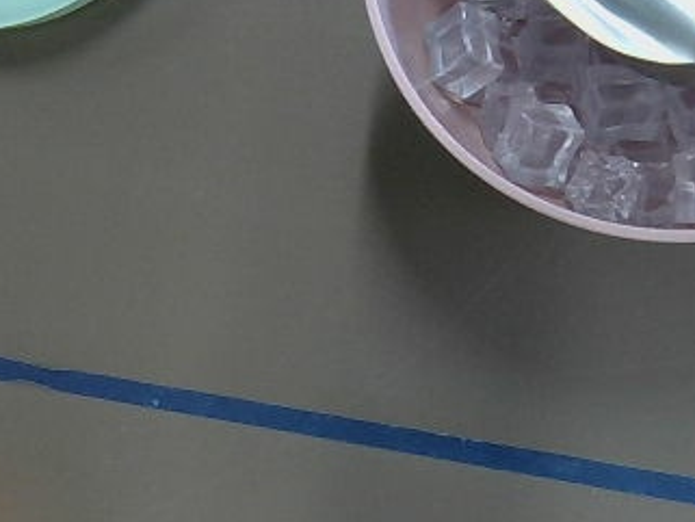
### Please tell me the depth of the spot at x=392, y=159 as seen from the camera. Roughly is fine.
The depth is 41 cm.

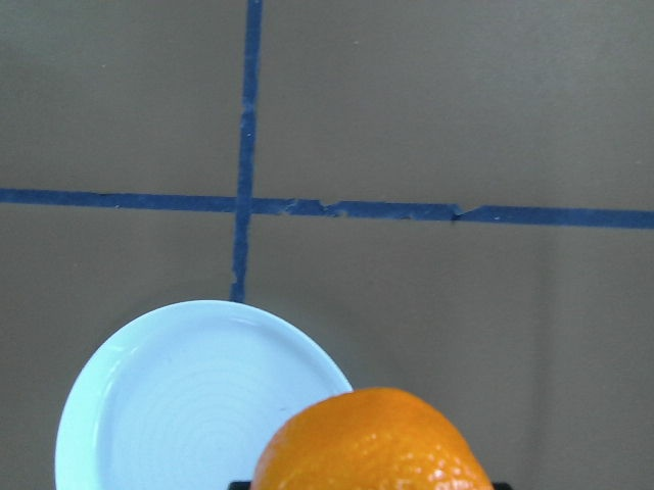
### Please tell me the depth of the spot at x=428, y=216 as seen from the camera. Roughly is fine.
The depth is 27 cm.

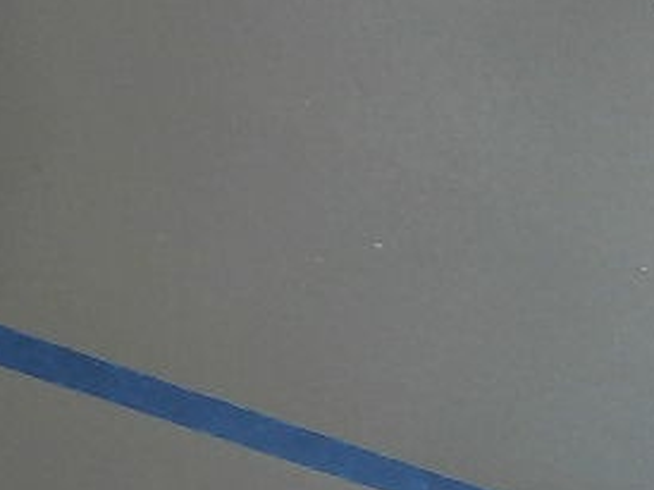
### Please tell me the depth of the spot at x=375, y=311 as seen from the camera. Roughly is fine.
The depth is 32 cm.

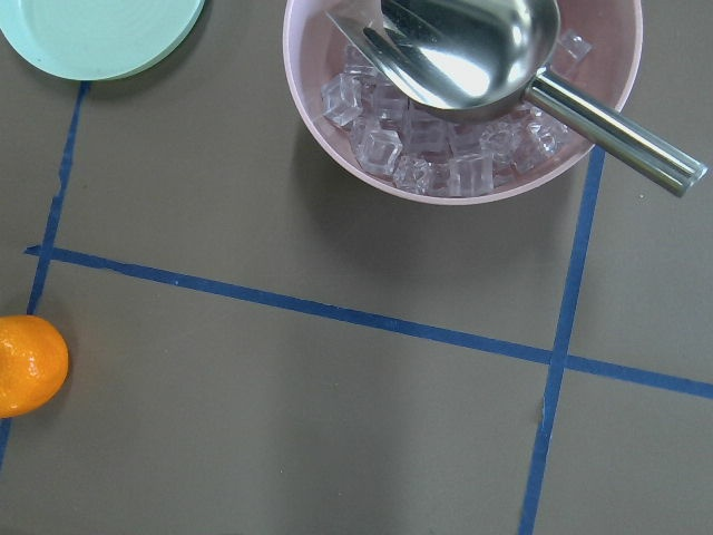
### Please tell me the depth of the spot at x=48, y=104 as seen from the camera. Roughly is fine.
The depth is 42 cm.

